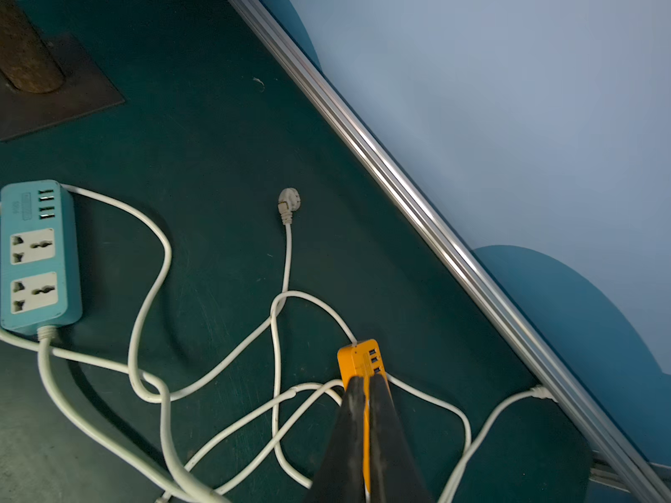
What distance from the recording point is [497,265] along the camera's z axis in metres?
0.439

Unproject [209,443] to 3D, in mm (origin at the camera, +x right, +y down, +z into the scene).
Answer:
(-139, 201, 343)

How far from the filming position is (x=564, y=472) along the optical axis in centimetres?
44.0

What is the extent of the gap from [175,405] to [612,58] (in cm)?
55.9

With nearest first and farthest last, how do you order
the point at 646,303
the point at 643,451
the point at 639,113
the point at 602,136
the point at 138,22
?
the point at 639,113
the point at 602,136
the point at 646,303
the point at 643,451
the point at 138,22

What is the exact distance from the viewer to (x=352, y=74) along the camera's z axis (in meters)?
0.467

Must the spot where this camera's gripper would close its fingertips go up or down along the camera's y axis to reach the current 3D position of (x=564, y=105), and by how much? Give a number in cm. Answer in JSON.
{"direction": "up", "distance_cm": 19.0}

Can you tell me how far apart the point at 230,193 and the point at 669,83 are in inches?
20.30

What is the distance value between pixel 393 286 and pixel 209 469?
32.3 centimetres

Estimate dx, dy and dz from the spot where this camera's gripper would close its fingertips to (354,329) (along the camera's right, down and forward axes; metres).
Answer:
(0.021, 0.062, 0.334)

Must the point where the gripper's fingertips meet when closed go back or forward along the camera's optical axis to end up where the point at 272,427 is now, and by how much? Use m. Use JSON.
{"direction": "forward", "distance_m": 0.265}

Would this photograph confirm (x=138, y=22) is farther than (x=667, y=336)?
Yes

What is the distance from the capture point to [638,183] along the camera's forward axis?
0.838ft

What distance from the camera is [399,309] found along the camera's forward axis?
463 mm

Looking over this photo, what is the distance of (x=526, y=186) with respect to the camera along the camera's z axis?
0.342 metres

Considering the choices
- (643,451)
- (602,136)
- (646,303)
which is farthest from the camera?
(643,451)

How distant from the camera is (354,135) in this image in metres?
0.462

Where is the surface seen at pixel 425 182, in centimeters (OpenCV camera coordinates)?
(15.6, -11.1, 46.4)

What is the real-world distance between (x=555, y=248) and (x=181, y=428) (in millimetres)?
505

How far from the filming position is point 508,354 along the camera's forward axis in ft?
1.596

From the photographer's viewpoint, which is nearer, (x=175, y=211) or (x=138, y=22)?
(x=175, y=211)

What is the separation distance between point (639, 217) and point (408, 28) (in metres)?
0.343

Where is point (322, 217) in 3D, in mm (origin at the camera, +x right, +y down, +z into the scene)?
(-19, -56, 485)

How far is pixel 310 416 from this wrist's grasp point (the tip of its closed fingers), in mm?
322

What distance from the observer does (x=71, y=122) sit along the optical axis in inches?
17.10

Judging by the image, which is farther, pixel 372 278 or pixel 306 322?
pixel 372 278

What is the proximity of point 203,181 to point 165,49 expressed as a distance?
0.267 meters
